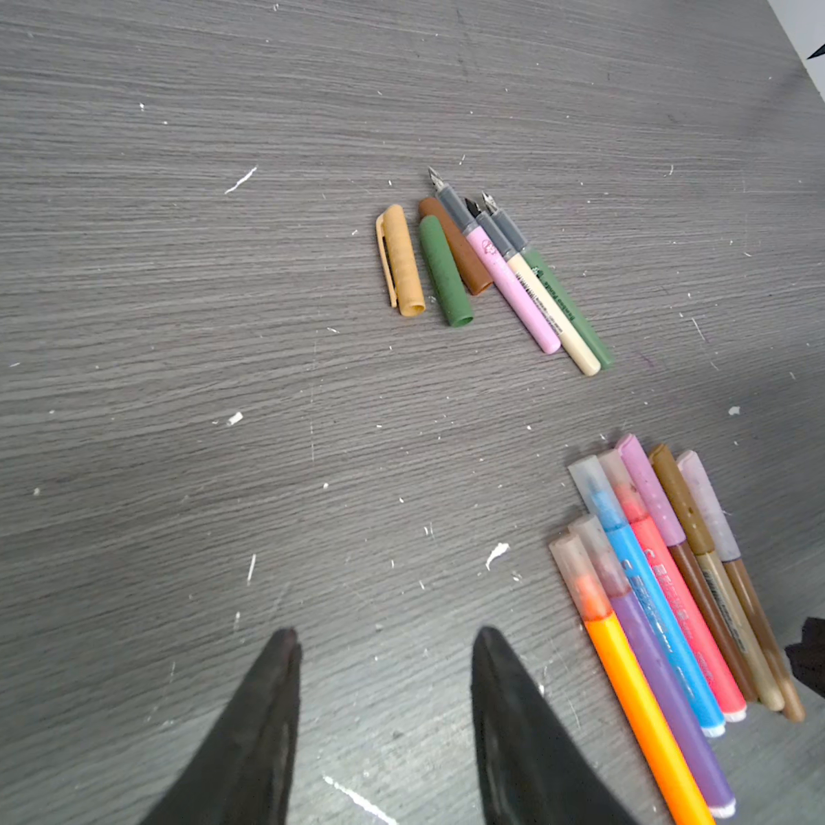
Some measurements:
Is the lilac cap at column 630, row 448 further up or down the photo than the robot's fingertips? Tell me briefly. The lilac cap at column 630, row 448 is further up in the photo.
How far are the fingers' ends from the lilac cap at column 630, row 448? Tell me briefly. Approximately 21.3 centimeters.
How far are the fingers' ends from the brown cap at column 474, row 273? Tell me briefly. Approximately 20.7 centimeters.
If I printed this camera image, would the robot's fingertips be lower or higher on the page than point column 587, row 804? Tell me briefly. The robot's fingertips are higher in the camera image.
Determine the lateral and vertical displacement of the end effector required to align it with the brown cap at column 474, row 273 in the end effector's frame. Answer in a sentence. Shift 5.4 centimeters to the right and 2.8 centimeters up.
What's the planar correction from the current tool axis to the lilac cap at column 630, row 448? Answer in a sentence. The sideways and vertical offset from the gripper's axis to the lilac cap at column 630, row 448 is 13.9 centimeters to the right and 5.2 centimeters down.
